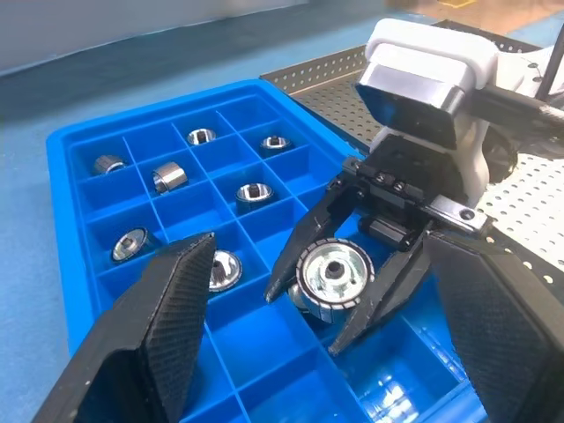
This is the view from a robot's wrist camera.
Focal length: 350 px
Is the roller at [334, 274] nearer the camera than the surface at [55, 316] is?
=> yes
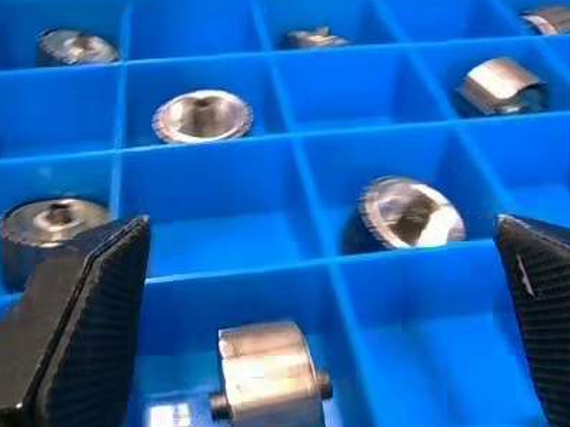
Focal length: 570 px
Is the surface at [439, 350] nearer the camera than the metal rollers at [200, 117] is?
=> yes
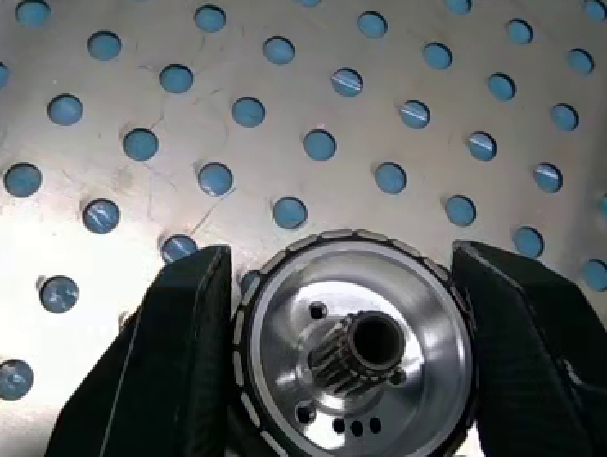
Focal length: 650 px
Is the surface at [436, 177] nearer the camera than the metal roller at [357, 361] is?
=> no
